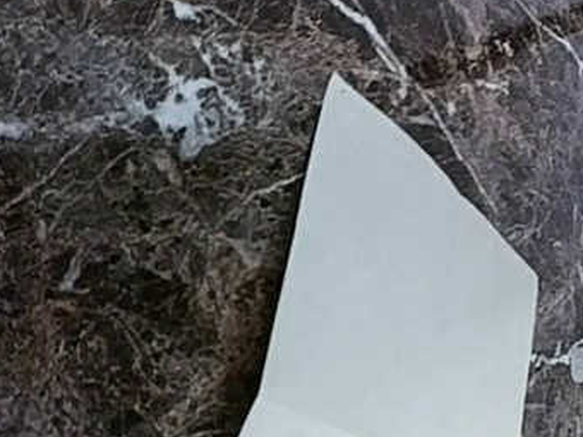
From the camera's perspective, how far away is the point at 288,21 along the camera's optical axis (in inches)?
8.40

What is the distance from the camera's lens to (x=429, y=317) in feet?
0.793

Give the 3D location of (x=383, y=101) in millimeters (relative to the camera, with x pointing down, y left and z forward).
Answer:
(-50, -39, 246)

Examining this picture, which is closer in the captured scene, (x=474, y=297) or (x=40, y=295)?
(x=40, y=295)

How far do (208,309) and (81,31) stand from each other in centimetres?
8.8

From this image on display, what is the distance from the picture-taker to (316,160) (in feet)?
0.688

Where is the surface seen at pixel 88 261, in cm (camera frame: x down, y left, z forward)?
(1.1, 5.2, 14.5)

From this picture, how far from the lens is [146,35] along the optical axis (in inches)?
6.64

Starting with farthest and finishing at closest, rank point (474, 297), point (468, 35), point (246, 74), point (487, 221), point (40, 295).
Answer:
point (468, 35) > point (487, 221) > point (474, 297) > point (246, 74) > point (40, 295)

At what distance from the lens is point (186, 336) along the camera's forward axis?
0.527 feet

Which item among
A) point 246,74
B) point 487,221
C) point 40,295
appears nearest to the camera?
point 40,295

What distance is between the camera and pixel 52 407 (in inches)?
5.13

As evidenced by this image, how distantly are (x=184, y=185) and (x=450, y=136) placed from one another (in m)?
0.158

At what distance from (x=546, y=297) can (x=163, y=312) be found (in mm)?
258

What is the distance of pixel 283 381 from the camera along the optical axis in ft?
0.596

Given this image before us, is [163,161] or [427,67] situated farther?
[427,67]

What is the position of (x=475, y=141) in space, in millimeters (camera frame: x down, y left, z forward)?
(-41, -97, 298)

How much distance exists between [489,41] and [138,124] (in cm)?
25.4

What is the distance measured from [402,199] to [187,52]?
110 mm

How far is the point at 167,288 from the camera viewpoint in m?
0.159

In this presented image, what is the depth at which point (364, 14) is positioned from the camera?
0.816ft

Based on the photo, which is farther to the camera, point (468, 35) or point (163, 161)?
point (468, 35)
